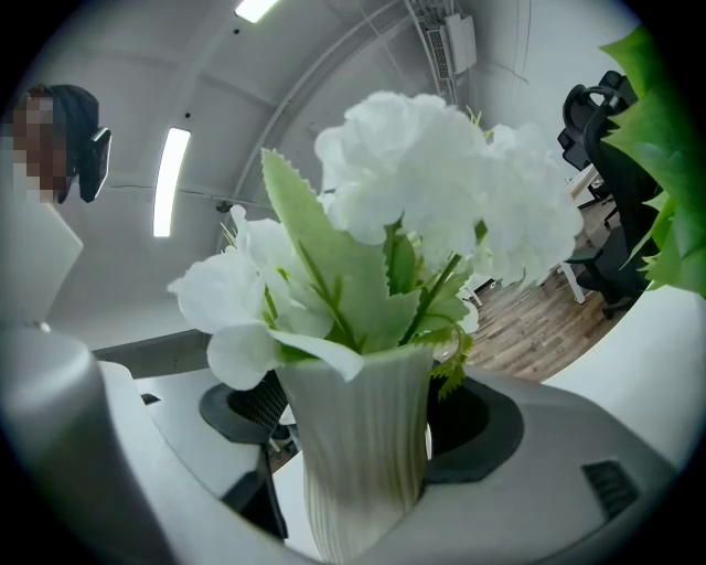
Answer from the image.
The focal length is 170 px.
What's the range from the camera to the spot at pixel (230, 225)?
Its depth is about 8.5ft.
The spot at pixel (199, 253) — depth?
Depth: 8.6ft.
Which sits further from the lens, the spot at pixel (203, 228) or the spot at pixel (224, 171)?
That's the spot at pixel (203, 228).
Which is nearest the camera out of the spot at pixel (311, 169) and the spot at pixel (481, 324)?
The spot at pixel (481, 324) is closer to the camera.
